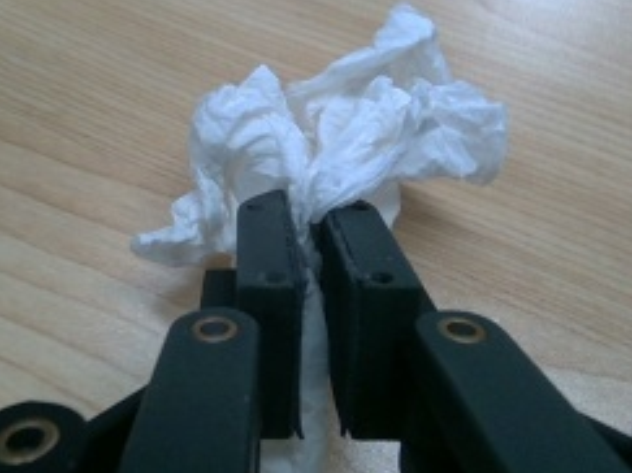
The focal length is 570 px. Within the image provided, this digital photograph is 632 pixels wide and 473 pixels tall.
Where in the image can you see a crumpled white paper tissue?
[339,141]

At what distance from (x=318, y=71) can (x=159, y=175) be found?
0.052 m

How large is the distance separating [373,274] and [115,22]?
4.74 inches

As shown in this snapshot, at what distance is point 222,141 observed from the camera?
4.02 inches

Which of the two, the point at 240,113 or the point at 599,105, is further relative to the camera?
the point at 599,105

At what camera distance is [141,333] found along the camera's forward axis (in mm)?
113

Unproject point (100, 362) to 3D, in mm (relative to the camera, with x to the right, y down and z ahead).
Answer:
(-43, 25, 110)

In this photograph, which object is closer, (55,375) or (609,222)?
(55,375)

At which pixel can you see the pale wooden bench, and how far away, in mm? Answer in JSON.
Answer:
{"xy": [29, 157], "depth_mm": 131}

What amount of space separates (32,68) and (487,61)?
125mm

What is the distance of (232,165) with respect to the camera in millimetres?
103

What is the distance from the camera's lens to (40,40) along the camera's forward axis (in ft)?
0.489

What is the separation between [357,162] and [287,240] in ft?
0.077

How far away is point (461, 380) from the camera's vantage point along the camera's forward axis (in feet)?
0.210

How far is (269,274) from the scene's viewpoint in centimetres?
7.8

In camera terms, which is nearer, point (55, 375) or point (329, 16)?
point (55, 375)

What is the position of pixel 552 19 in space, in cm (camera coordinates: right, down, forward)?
(6.8, -6.3, 16.9)

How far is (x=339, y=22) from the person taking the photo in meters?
0.162

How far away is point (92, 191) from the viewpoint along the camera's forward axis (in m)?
0.128
